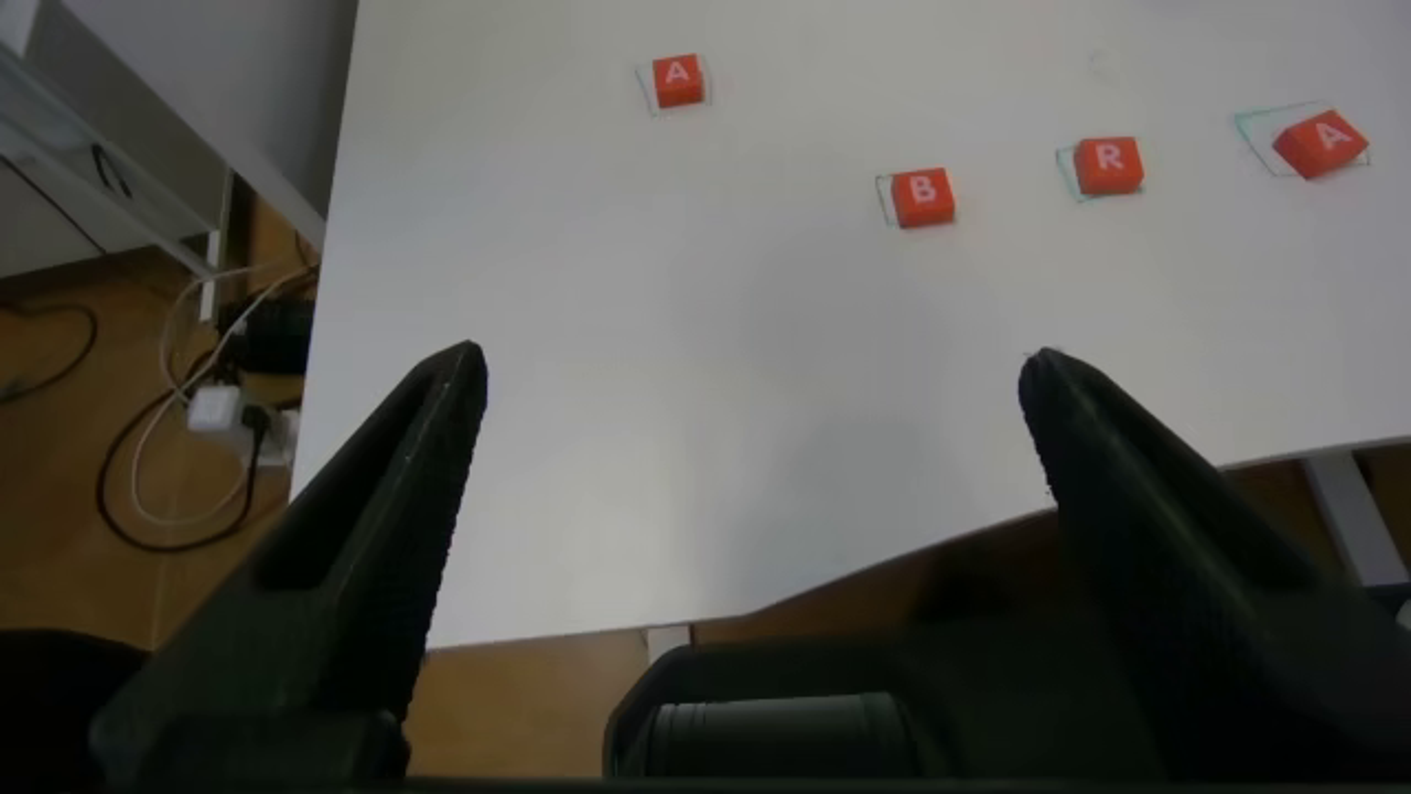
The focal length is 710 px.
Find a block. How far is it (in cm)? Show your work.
Pixel: (1319, 144)
Endpoints: (1300, 124), (1342, 166)
Apparent size = √((1342 - 1300)² + (166 - 124)²) = 59 px
True size ≈ 3.2 cm
Distance from the camera = focal length × true size / apparent size = 710 × 3.2 / 59 = 38.5 cm
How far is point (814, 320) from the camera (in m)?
0.403
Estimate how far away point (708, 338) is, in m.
0.406
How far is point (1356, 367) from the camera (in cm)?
36.0
